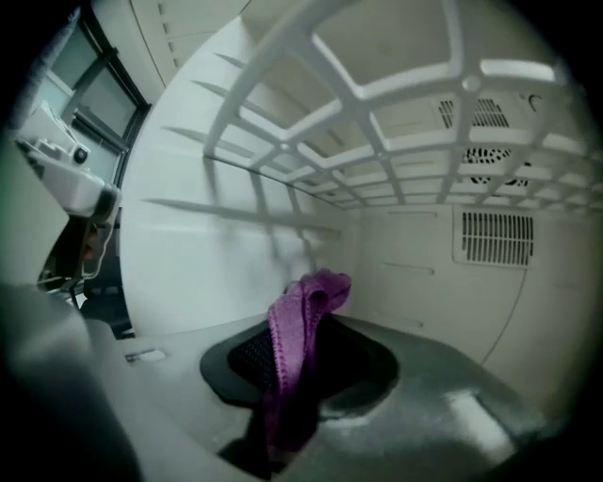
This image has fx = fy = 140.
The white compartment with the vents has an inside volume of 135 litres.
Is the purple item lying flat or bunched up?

It is bunched up and hanging in a narrow strip.

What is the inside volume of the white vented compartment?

135 litres

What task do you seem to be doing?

Moving a purple cloth in or out of a white compartment

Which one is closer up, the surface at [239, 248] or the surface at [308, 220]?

the surface at [239, 248]

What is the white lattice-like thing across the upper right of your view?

It is a white plastic rack or shelf with an open grid pattern.

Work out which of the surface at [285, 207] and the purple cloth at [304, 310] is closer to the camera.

the purple cloth at [304, 310]

